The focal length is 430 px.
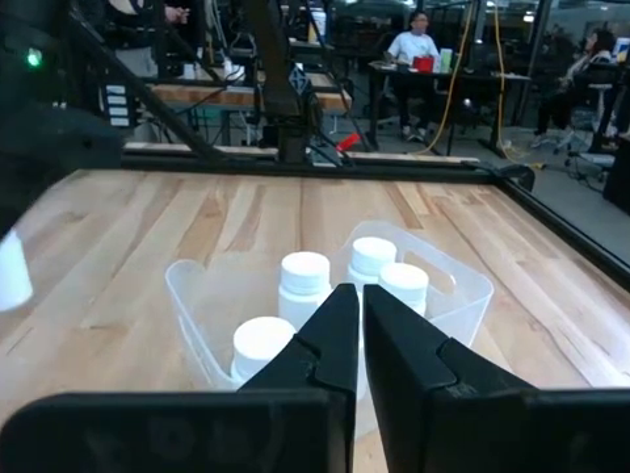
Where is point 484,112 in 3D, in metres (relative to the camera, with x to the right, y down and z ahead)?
(1.642, -1.197, 4.075)

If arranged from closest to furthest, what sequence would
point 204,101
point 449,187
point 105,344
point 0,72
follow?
point 0,72 → point 105,344 → point 449,187 → point 204,101

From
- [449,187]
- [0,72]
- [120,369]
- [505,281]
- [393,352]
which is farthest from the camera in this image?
[449,187]

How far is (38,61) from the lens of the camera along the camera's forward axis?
292 millimetres

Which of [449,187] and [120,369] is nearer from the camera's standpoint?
[120,369]

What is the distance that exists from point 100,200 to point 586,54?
4.39m

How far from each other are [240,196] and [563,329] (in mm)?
457

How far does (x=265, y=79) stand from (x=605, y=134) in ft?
14.26

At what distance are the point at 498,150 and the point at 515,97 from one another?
1.738 feet

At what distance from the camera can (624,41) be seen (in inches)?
145.67

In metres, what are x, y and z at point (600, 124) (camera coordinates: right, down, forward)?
(2.629, -1.033, 3.829)

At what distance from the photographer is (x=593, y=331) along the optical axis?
1.256ft

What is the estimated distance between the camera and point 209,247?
0.50 metres

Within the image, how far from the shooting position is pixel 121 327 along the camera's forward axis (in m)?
0.36

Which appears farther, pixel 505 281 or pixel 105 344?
pixel 505 281

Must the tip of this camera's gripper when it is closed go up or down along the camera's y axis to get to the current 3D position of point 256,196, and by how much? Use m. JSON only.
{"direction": "up", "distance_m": 0.079}

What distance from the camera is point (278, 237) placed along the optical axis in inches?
20.94

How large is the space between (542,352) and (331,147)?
0.52 m

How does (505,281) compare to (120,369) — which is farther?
(505,281)

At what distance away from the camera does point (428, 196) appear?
2.286 ft

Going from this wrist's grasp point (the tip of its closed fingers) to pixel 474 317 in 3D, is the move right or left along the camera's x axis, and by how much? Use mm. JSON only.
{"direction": "right", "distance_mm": 98}

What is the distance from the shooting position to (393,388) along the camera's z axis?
0.256ft

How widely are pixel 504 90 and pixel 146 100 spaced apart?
3953 millimetres

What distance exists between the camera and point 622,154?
324.2 cm

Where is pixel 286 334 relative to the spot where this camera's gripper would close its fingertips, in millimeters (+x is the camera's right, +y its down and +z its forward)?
(-30, 37, 134)

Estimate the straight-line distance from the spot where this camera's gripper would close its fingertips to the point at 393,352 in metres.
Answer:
0.03

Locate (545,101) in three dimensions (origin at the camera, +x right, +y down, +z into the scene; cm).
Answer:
(220.9, -129.0, 401.3)
